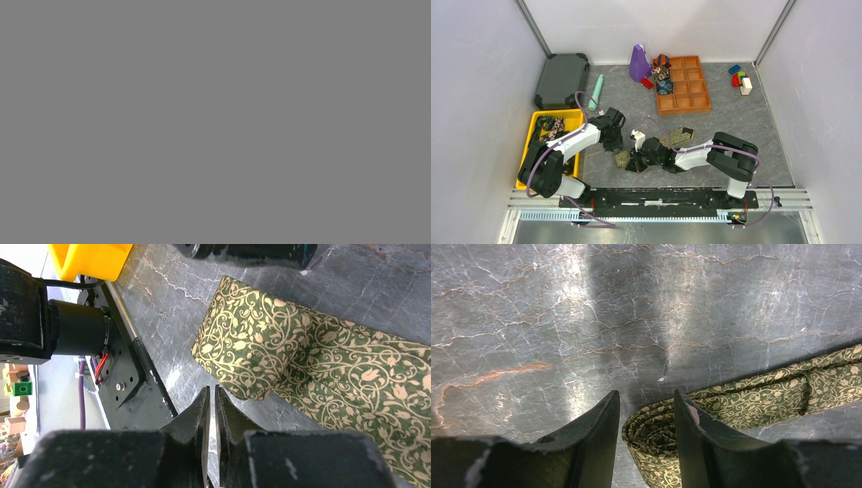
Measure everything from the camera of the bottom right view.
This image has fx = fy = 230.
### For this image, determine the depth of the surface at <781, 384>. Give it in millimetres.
166 mm

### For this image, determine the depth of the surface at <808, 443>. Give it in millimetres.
33 mm

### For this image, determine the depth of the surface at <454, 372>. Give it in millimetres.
149 mm

